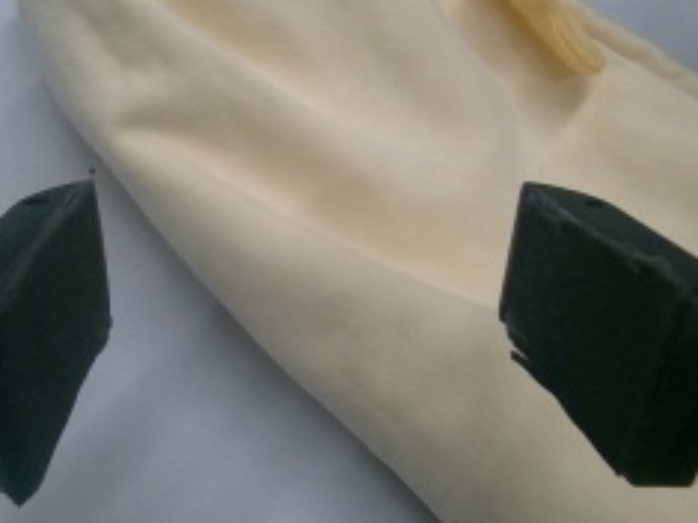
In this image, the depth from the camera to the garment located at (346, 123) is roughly 16.0 centimetres.
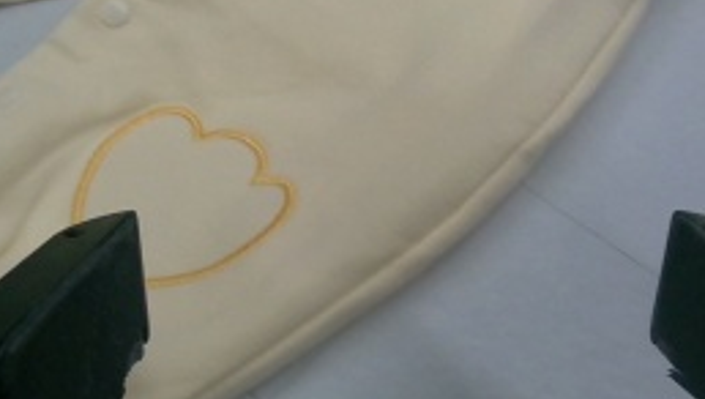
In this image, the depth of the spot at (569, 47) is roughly 17.5 centimetres.
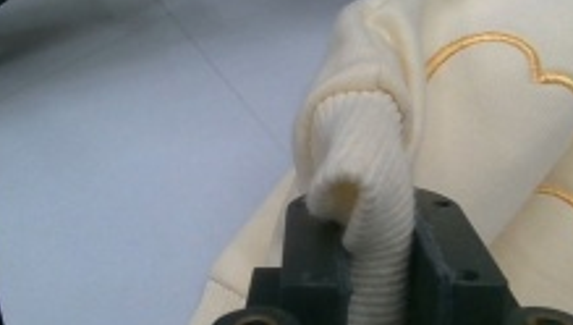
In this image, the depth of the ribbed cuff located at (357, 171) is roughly 9.0 centimetres.
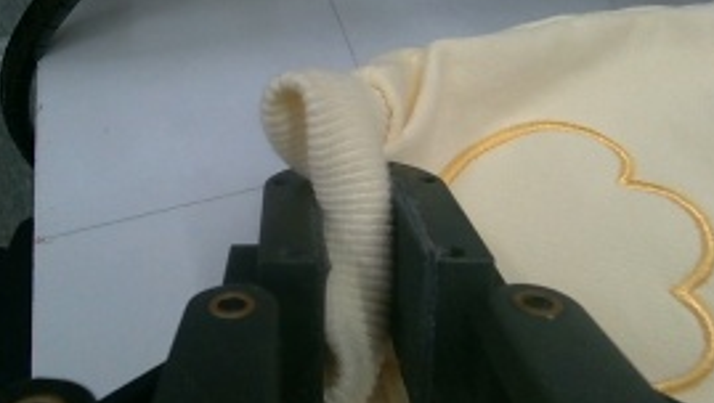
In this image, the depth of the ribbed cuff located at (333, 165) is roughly 9.5 centimetres.
